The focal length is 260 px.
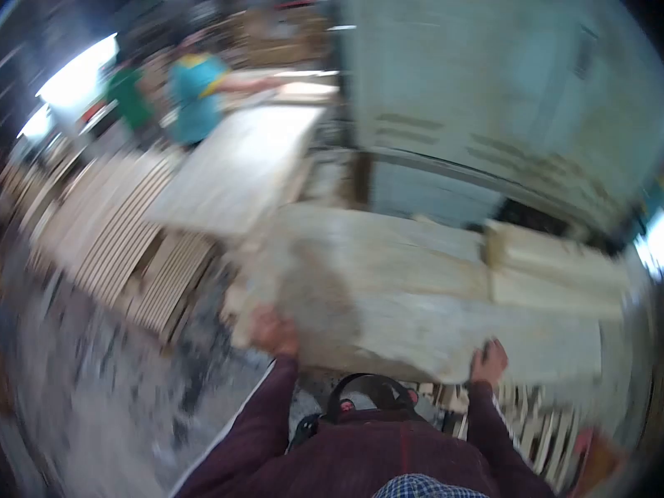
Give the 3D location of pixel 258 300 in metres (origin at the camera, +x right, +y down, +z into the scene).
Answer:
(-0.192, 0.135, 0.643)

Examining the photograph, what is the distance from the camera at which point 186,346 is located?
1.381 meters

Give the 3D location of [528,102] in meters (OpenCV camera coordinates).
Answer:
(0.494, -0.361, 0.412)

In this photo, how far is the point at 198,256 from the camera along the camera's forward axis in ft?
4.580

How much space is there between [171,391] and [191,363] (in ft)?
0.892

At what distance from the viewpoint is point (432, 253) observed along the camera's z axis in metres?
0.718

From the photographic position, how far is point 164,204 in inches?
40.11

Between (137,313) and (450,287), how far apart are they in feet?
5.015

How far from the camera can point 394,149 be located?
73.4 cm

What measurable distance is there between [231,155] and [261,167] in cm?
20.5

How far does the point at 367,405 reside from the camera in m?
1.145

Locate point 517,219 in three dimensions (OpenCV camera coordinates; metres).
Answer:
(0.699, -0.113, 0.770)

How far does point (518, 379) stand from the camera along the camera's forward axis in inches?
18.67

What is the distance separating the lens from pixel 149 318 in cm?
120.8

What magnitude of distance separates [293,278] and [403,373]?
0.383m

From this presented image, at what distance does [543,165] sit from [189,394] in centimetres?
202.4

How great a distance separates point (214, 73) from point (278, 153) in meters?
0.917

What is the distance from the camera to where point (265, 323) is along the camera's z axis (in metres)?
0.606
